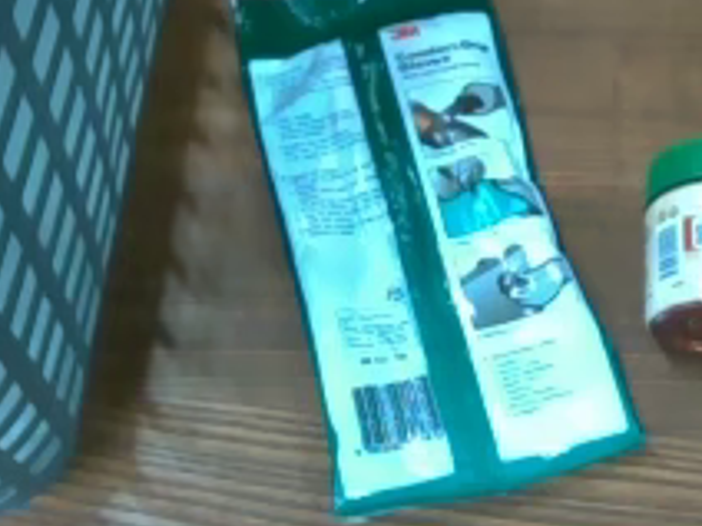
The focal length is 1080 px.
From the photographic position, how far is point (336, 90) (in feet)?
1.817

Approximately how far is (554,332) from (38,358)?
0.223m

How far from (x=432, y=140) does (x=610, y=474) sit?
0.182 m

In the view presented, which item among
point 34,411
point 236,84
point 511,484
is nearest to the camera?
point 34,411

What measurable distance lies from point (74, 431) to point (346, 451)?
11.3 centimetres

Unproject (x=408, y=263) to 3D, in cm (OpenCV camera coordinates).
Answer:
(2.9, 0.0, 50.6)

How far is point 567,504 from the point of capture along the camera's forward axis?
46.7 cm

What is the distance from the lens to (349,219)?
0.520m

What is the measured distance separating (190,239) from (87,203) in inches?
4.38

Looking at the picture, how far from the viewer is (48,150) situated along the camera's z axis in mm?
370

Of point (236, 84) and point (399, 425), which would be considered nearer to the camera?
point (399, 425)

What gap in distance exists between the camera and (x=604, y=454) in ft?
1.517

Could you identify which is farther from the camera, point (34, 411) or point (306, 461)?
point (306, 461)

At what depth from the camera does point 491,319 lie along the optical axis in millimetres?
489

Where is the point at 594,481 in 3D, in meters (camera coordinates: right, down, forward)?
(0.109, 0.097, 0.471)

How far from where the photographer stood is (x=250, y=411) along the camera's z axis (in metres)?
0.496

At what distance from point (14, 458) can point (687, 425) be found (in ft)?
0.934

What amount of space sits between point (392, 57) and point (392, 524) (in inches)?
9.32

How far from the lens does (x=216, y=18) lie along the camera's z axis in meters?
0.599

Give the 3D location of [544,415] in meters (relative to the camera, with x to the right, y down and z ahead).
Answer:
(0.086, 0.067, 0.468)

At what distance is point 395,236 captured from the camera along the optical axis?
51.3cm

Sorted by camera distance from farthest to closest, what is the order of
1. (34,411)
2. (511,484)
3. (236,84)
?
(236,84) > (511,484) > (34,411)
